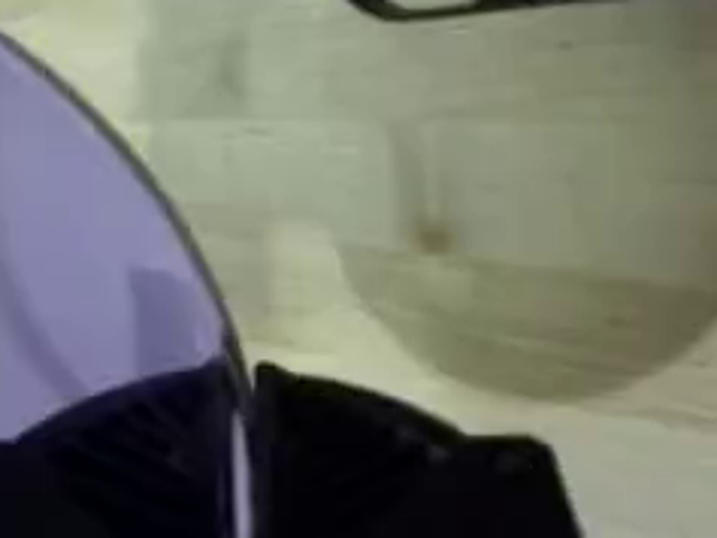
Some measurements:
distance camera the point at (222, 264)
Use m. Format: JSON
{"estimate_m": 0.459}
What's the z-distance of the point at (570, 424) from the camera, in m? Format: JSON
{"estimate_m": 0.373}
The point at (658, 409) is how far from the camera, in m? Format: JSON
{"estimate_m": 0.352}
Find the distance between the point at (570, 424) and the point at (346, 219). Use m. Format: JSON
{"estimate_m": 0.109}
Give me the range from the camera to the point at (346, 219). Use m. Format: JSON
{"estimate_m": 0.412}
